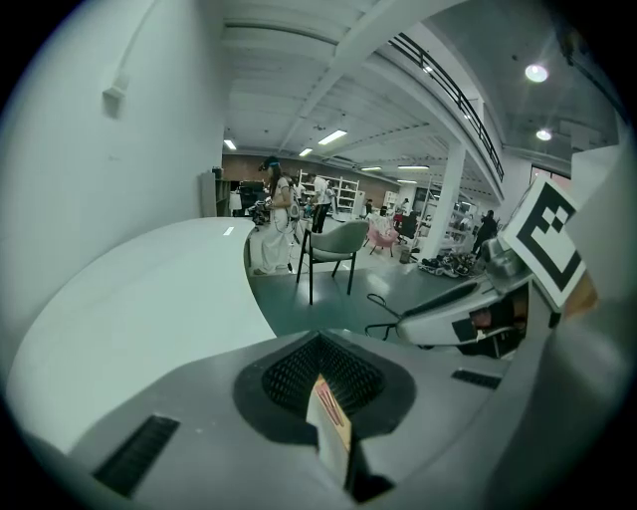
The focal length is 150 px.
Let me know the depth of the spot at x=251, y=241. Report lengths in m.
3.050
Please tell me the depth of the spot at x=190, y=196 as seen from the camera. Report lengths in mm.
949
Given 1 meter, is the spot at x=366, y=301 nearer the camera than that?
no
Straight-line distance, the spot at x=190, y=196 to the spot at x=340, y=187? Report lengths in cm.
472.3
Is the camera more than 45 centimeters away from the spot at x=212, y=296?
no
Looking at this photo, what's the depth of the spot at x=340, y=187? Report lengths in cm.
486.8
